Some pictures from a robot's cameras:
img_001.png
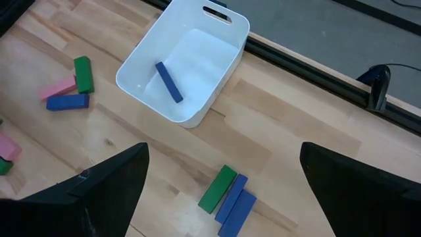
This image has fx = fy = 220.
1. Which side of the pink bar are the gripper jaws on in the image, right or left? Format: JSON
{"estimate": "right"}
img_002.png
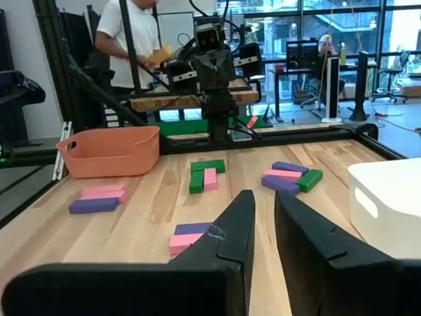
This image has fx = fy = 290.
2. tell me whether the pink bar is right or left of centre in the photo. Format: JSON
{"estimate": "right"}
